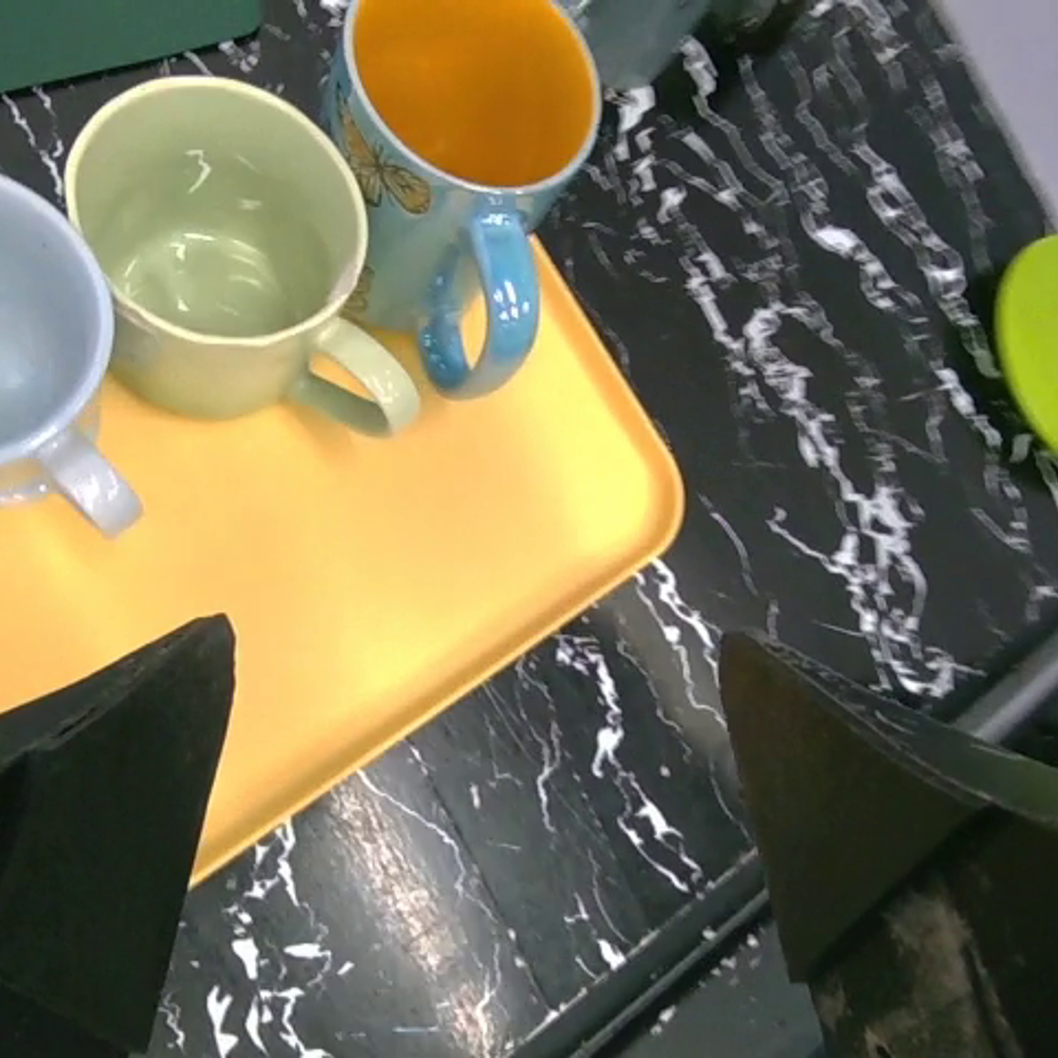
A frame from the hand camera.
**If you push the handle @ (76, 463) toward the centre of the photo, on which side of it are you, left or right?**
left

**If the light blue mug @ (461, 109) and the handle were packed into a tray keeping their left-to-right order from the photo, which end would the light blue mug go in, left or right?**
right

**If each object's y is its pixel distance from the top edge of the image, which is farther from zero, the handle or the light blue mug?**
the handle

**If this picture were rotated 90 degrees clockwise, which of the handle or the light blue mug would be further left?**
the handle

